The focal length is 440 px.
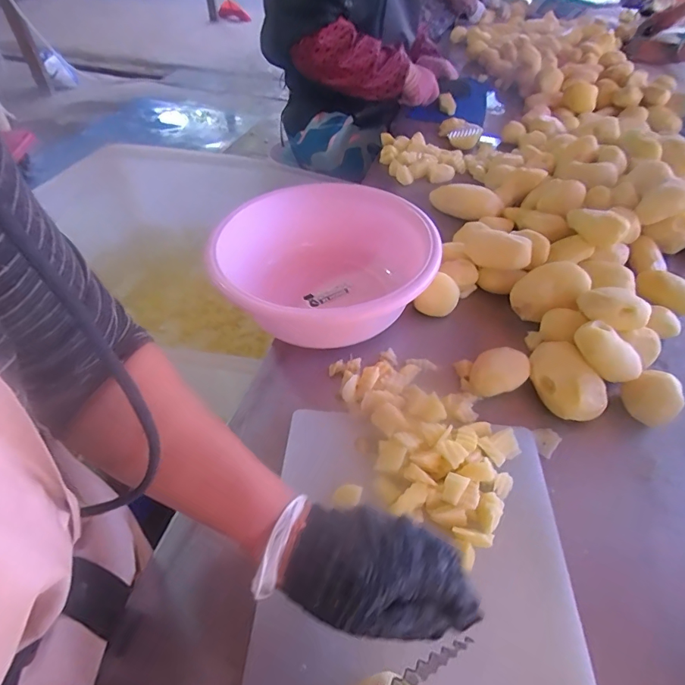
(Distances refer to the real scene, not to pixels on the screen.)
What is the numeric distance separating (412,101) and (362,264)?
66.0cm

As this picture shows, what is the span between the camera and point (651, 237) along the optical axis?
0.663 metres

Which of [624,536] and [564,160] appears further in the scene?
[564,160]

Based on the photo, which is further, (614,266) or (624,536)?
(614,266)

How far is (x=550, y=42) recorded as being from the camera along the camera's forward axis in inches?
50.81

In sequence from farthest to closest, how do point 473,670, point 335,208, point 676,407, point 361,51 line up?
point 361,51
point 335,208
point 676,407
point 473,670

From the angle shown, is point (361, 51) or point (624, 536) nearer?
point (624, 536)

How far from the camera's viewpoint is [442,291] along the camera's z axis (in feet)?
1.846

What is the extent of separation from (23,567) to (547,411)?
1.572 ft

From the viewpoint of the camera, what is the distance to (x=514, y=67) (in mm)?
1189

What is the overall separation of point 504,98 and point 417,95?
31.8 centimetres

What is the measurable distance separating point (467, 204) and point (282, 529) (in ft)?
2.035

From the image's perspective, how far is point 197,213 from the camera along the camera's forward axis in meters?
1.375

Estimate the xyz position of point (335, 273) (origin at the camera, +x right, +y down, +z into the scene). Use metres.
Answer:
(-0.011, -0.108, 0.687)

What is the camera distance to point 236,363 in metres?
0.744

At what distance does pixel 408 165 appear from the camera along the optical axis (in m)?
0.862

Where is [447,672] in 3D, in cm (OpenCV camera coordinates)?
(7.7, 24.1, 32.7)

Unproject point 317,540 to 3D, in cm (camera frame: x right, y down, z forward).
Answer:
(-1.5, 12.0, 27.0)

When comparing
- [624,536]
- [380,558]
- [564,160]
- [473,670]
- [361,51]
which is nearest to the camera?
[380,558]

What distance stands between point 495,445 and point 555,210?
42.3 centimetres

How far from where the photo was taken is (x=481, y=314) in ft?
2.017

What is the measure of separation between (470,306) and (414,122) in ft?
2.137

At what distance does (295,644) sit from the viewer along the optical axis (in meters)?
0.335
